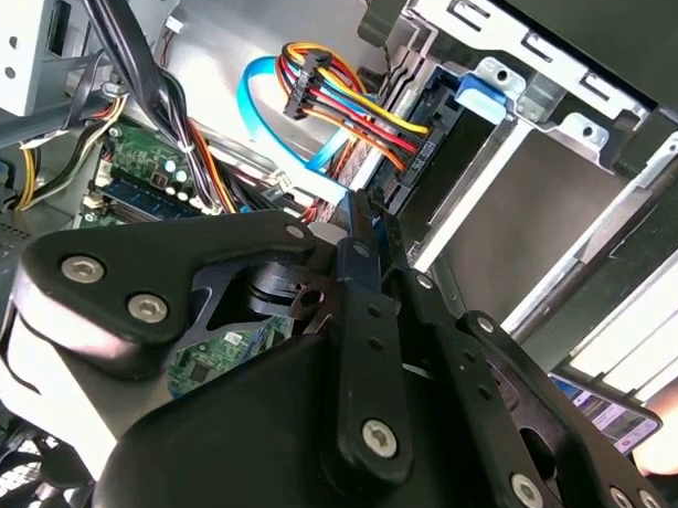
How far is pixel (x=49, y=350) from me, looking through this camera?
Approx. 6.6 cm.
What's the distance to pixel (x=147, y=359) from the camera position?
Approx. 6.7 cm.
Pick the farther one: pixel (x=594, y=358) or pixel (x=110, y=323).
Pixel (x=594, y=358).
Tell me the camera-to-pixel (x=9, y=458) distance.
Approx. 30.8 cm.
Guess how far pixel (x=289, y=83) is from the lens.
Approx. 15.8 cm.
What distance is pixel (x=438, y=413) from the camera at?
Approx. 8.4 cm.
